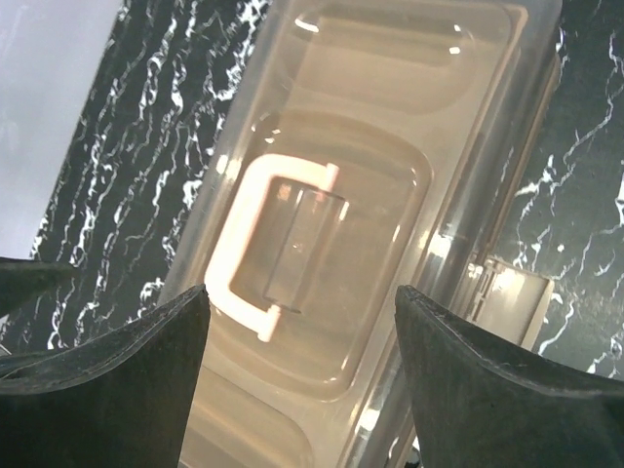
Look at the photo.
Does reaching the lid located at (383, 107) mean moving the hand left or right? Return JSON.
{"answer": "right"}
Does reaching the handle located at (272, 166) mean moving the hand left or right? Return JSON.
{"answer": "left"}
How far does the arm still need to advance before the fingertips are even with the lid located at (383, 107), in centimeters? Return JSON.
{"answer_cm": 14.8}
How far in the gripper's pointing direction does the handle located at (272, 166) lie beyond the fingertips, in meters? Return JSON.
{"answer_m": 0.137}
